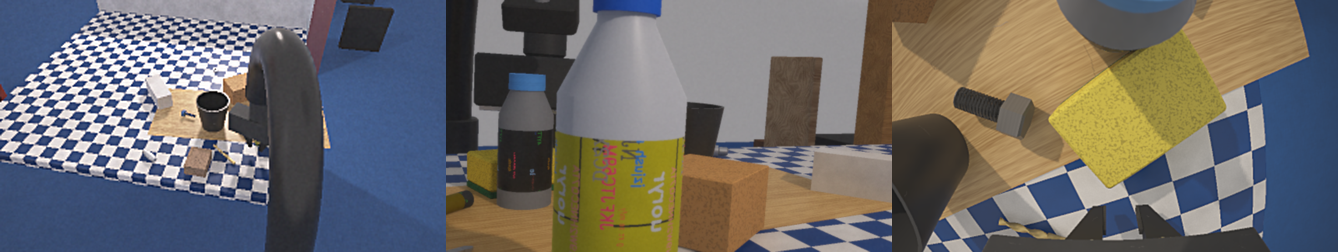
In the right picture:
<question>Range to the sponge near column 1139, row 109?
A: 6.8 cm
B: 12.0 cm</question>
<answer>B</answer>
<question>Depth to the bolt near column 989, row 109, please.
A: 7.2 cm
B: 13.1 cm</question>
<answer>B</answer>
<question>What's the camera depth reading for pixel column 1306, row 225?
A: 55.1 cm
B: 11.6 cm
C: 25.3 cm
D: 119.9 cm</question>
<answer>D</answer>
